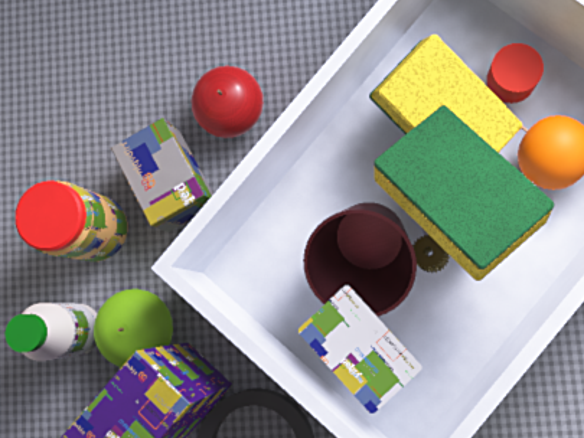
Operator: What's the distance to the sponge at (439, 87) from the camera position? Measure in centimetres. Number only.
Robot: 70.6
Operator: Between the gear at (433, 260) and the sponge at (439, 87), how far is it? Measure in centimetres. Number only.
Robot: 13.9
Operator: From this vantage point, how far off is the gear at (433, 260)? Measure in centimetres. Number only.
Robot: 71.2
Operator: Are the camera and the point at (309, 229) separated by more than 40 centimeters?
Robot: Yes.
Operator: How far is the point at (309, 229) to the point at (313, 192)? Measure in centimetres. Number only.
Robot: 3.4
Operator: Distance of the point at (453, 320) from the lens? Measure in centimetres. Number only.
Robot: 76.9
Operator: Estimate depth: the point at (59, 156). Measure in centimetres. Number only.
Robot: 82.8
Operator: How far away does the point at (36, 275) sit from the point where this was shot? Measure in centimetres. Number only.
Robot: 81.8
